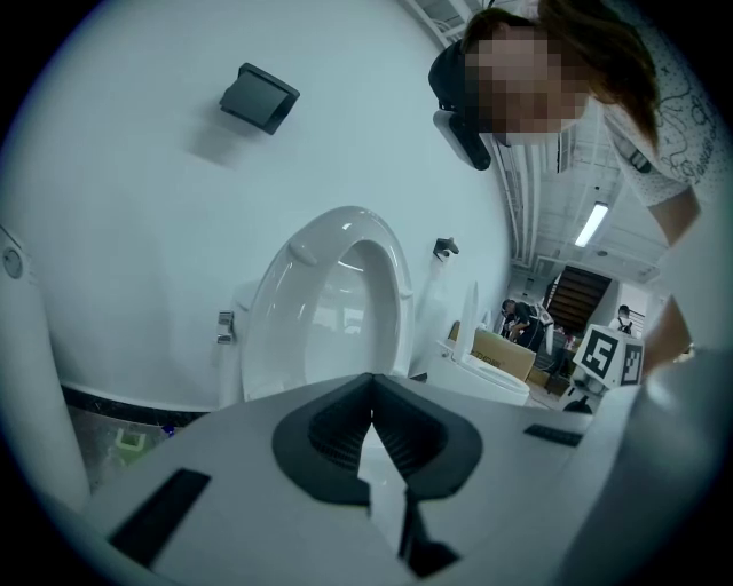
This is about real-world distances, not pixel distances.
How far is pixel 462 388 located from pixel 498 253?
7.719 ft

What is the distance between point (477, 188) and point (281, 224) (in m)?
1.632

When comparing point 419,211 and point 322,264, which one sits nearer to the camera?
point 322,264

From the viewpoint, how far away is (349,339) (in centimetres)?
34.3

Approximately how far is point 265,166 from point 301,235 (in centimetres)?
35.2

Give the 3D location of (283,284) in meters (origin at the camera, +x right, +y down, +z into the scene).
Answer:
(-0.108, -0.011, 0.207)

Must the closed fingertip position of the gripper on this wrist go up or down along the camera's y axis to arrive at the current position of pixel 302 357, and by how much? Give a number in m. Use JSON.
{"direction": "down", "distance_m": 0.033}

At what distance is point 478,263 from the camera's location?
1665mm

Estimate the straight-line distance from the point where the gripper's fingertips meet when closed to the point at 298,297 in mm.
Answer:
154

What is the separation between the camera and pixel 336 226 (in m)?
0.256

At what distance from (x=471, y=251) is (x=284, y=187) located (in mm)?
1573

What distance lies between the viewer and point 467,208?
1.201 m

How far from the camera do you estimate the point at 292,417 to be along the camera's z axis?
0.056 meters

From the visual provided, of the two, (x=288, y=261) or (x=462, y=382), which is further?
(x=462, y=382)

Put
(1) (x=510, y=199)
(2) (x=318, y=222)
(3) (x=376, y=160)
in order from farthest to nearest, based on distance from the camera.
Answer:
(1) (x=510, y=199), (3) (x=376, y=160), (2) (x=318, y=222)

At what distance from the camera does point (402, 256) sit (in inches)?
15.20

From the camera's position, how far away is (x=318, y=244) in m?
0.238

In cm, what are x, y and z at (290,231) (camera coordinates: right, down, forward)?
(-22.8, -17.9, 46.7)

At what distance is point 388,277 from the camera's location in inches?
14.27

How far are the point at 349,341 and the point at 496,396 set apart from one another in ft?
3.305

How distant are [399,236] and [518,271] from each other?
5.427 meters

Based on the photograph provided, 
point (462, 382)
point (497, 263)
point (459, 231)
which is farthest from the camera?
point (497, 263)

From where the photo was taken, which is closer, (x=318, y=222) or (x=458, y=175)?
(x=318, y=222)

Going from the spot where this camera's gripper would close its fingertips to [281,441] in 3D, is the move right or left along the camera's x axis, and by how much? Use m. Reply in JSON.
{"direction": "left", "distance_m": 0.037}

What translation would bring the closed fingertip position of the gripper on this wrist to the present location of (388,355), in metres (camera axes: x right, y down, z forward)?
(0.038, 0.085, 0.257)

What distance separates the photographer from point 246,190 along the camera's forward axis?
14.05 inches

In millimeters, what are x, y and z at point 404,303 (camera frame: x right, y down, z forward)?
(86, 26, 398)
